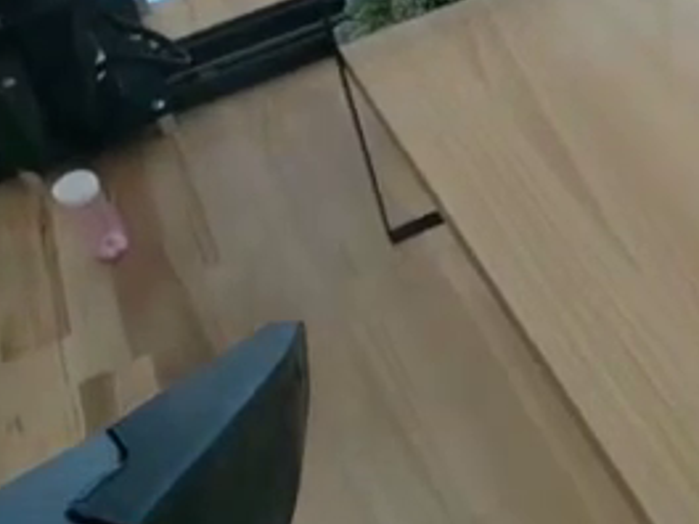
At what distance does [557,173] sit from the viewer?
1.132 ft

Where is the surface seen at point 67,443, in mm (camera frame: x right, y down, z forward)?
(-153, 99, 497)

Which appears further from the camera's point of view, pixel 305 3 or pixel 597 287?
pixel 305 3

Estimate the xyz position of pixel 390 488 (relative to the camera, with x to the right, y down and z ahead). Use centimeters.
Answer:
(2.2, 11.2, 43.4)

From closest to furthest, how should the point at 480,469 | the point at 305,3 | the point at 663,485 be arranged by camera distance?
the point at 663,485 → the point at 480,469 → the point at 305,3

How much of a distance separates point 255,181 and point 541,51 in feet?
0.869

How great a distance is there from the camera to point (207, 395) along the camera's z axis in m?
0.084

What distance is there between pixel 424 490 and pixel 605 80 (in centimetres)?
21.6

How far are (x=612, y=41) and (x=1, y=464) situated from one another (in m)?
0.395

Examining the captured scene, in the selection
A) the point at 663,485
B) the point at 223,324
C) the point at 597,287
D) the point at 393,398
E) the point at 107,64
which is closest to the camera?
the point at 663,485

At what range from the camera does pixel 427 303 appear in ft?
1.652

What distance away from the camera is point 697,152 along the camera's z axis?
0.335 m

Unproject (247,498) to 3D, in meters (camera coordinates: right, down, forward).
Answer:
(-0.009, 0.022, 0.083)

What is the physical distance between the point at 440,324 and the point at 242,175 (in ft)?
0.656

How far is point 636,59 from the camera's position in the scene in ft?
1.242

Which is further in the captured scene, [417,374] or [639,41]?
[417,374]

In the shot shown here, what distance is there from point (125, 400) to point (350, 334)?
0.433 feet

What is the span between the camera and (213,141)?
25.46 inches

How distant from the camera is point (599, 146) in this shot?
1.146 ft

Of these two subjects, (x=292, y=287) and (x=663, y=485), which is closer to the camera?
(x=663, y=485)

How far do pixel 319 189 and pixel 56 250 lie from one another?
0.182 meters

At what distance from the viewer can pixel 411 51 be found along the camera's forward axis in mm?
420

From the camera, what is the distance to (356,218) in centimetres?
56.1
